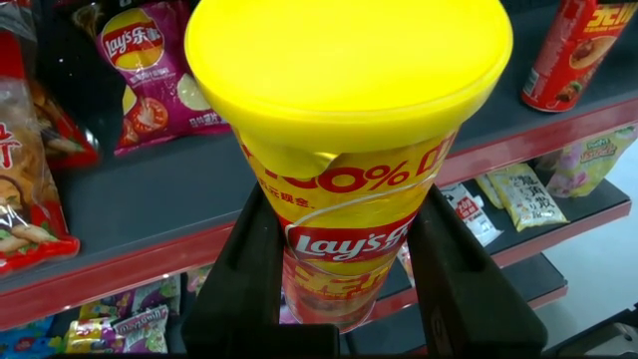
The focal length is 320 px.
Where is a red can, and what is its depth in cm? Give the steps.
Location: (590, 21)
Edges: (549, 32), (598, 64)
Size in the image = √((598 − 549)² + (64 − 32)²) = 59 px
Physical size ≈ 6.6 cm
Distance from the camera = focal length × physical size / size in the image = 320 × 6.6 / 59 = 35.8 cm
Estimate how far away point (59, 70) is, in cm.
45.9
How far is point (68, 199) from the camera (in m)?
0.380
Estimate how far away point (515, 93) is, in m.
0.442
